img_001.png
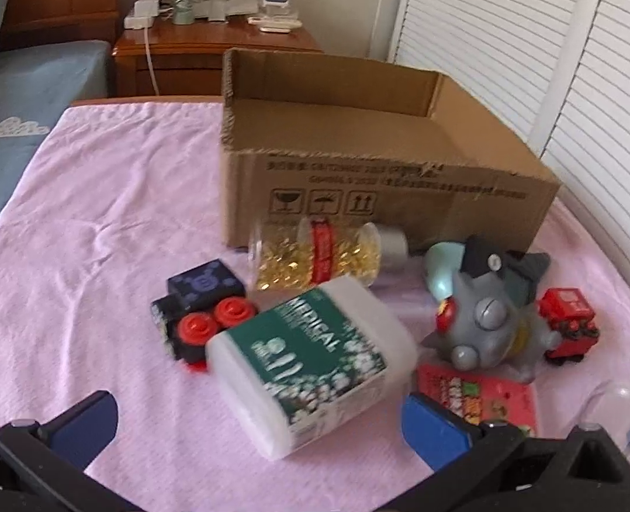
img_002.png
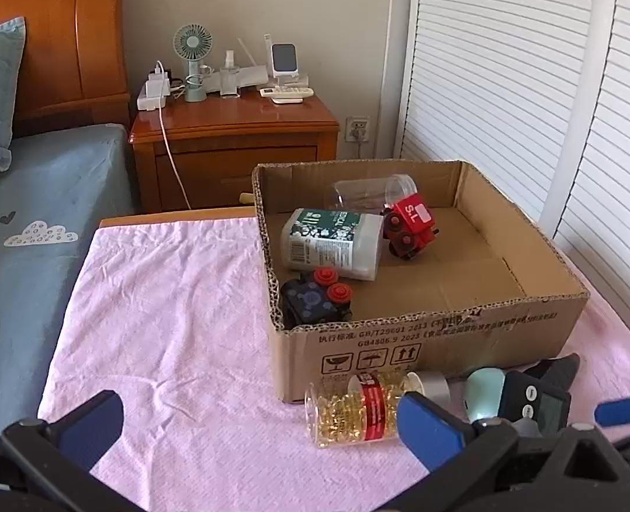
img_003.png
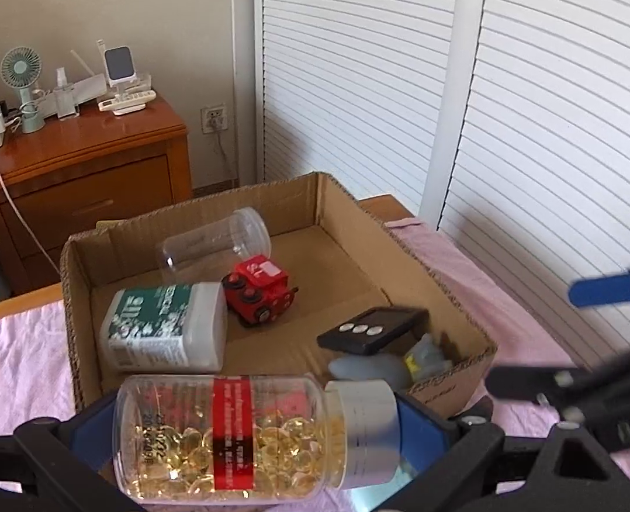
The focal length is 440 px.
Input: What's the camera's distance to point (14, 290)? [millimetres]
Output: It's 829 millimeters away.
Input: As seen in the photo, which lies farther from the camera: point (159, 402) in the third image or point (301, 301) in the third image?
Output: The more distant is point (301, 301) in the third image.
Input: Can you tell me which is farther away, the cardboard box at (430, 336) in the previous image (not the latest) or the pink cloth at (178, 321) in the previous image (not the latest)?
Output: The pink cloth sits farther back.
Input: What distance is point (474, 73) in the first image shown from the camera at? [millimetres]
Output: About 928 millimeters from the camera.
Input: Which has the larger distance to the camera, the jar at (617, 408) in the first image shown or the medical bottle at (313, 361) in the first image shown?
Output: The jar.
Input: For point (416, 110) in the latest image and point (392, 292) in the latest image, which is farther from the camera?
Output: Point (416, 110) in the latest image is further.
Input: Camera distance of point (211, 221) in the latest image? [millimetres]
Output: Its depth is about 391 millimeters.
